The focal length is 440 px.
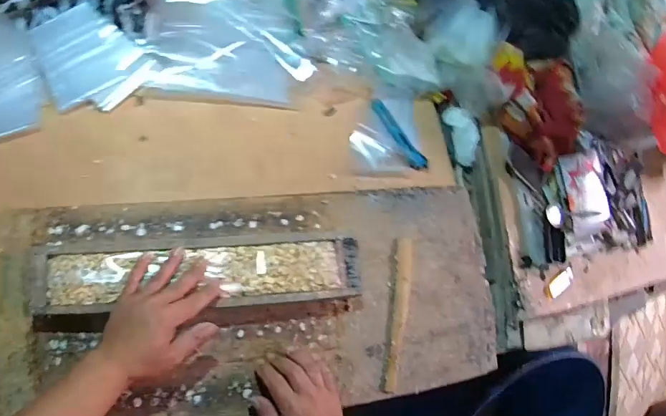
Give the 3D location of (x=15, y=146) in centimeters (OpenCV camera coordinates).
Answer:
(-45.4, -9.6, 51.7)

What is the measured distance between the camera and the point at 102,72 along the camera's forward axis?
0.588m

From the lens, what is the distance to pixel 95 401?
35.7cm

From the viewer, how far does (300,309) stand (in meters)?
0.578

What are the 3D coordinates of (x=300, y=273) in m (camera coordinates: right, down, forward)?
(-0.040, 0.083, 0.556)

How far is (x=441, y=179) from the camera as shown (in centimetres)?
76.7

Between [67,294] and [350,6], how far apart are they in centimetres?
70.2

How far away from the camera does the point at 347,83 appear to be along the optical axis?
72.0 centimetres

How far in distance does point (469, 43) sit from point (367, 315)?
0.520 m

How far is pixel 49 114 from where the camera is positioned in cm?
54.5

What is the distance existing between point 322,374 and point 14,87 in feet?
2.021

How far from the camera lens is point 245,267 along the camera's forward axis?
534mm

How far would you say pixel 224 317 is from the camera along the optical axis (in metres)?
0.537

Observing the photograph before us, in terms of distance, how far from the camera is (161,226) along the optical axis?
55.2cm

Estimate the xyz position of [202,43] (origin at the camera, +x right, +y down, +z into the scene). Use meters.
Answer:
(-0.195, -0.265, 0.651)

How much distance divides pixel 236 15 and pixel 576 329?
0.897 m
